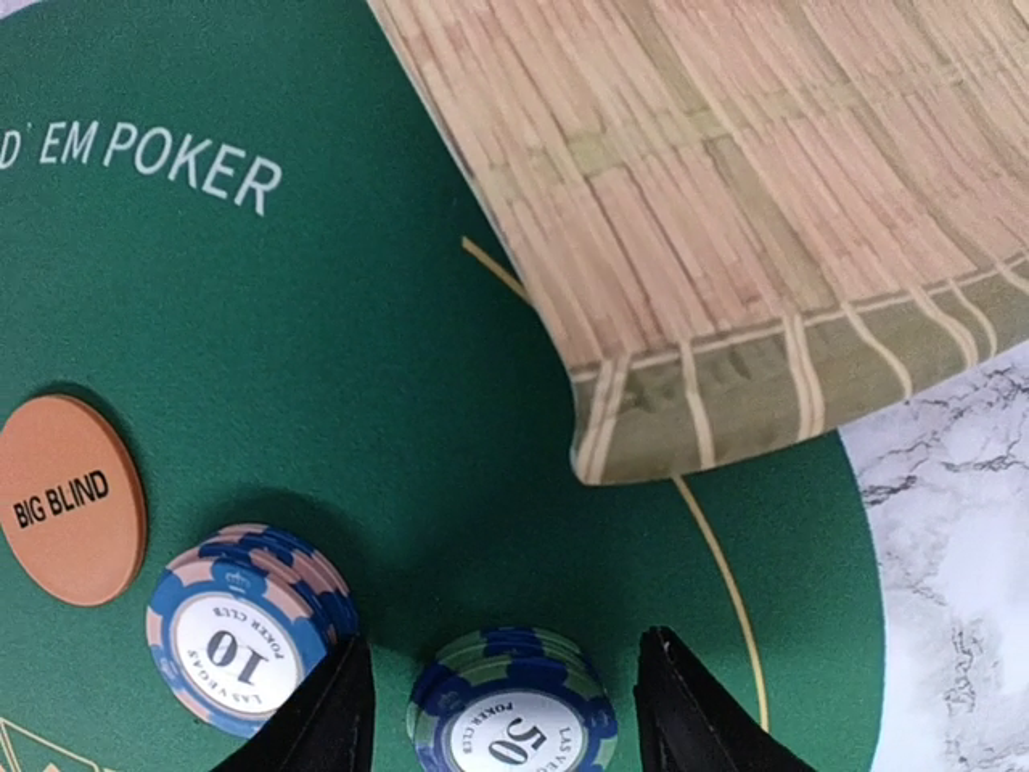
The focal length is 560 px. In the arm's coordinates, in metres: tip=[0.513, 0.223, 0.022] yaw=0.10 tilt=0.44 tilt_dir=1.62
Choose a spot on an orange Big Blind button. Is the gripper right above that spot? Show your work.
Orange Big Blind button: pixel (73, 505)
Where the gripper would land: (507, 662)
Offset right in the picture ≈ -0.096 m
Offset up in the picture ≈ 0.025 m
Picture right, in the arm's axes = (cos(yaw), sin(yaw)) = (cos(0.10), sin(0.10)) = (0.995, 0.100)
Picture up, in the arm's axes = (-sin(yaw), cos(yaw)) = (-0.100, 0.995)
Move = offset right · picture right + offset up · picture up = -0.096 · (0.995, 0.100) + 0.025 · (-0.100, 0.995) = (-0.098, 0.015) m
New position = tip + move = (0.513, 0.223) + (-0.098, 0.015) = (0.415, 0.238) m
Length of the move = √((-0.098)² + 0.015²) = 0.099 m
Lined up (within 0.02 m)? 0.099 ≥ 0.02, so no
